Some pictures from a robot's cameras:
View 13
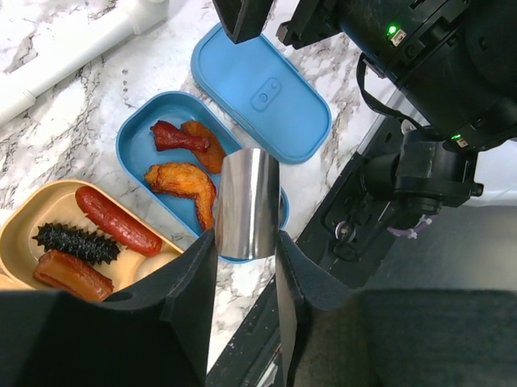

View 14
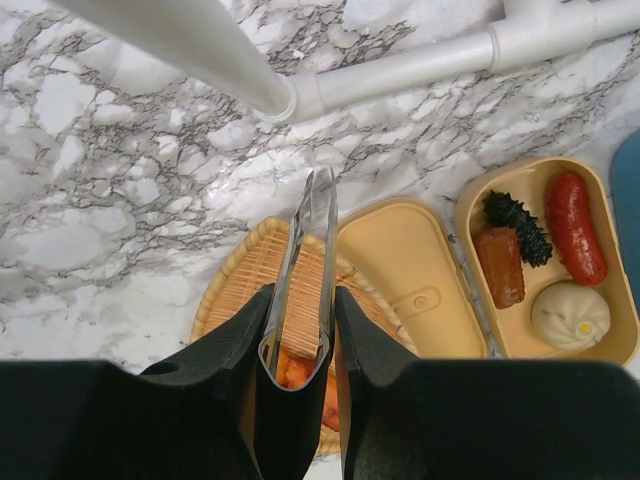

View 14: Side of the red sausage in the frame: right.
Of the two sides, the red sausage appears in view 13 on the left.
